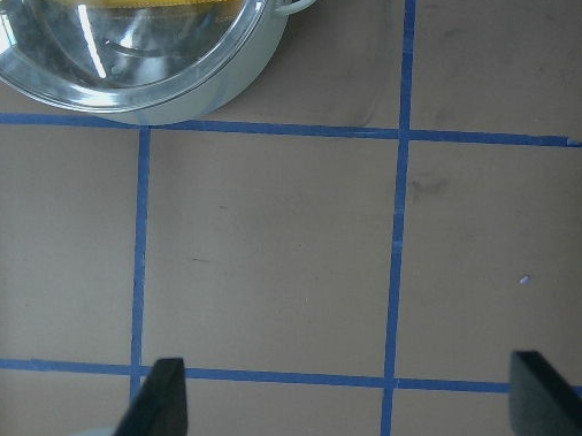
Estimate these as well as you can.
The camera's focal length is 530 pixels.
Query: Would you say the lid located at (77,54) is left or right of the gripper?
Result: left
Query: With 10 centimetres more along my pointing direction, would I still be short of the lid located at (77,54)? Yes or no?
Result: Yes
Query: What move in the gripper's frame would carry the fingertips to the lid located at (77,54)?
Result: 19.6 centimetres left, 12.5 centimetres up, 28.3 centimetres forward
